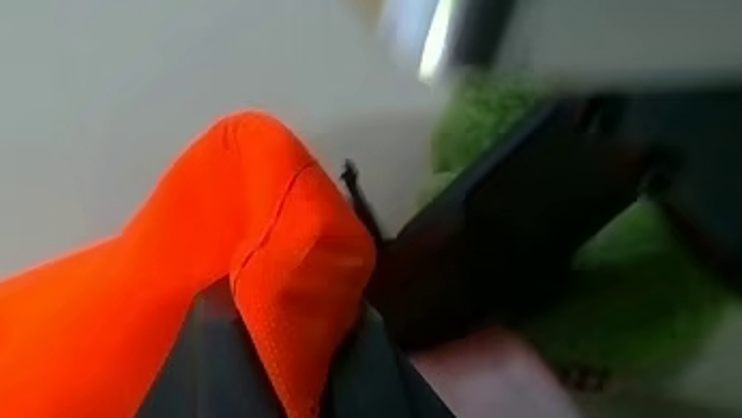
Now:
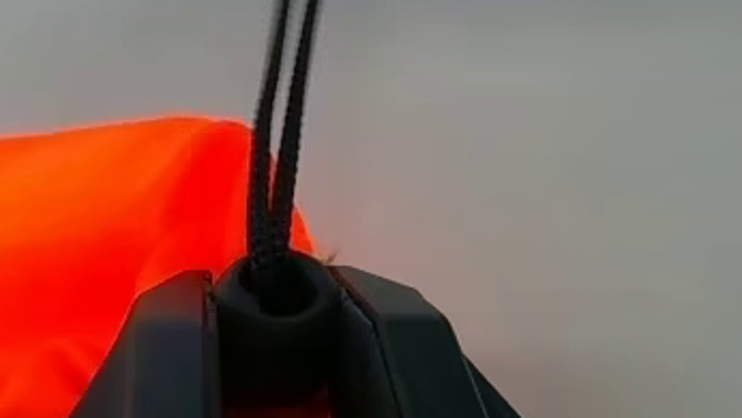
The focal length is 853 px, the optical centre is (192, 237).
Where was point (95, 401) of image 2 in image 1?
on the gripper
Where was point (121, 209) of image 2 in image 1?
out of view
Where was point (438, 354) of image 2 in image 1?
on the gripper
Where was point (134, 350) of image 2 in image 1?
on the gripper
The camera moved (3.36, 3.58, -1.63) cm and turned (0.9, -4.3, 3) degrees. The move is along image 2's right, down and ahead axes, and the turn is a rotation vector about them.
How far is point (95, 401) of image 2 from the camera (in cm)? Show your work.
In image 1: it moves with the camera, so can't triangulate
Estimated depth ≈ 7.2 cm
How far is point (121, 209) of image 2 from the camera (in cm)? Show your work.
In image 1: out of view, so can't triangulate
Estimated depth ≈ 12.9 cm
